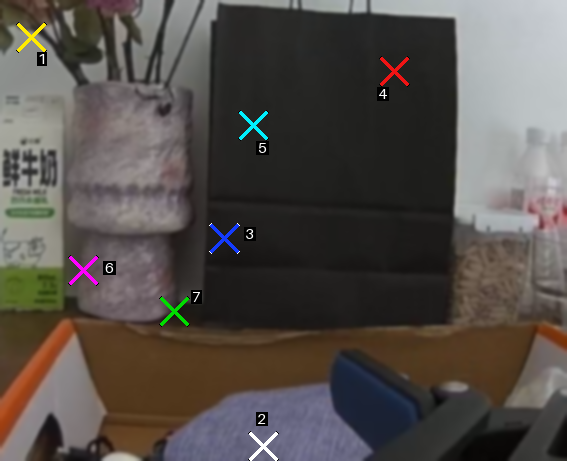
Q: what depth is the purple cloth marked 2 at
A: 8.3 inches.
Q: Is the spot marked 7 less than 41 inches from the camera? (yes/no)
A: Yes.
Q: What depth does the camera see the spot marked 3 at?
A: 21.4 inches.
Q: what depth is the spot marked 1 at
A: 23.7 inches.
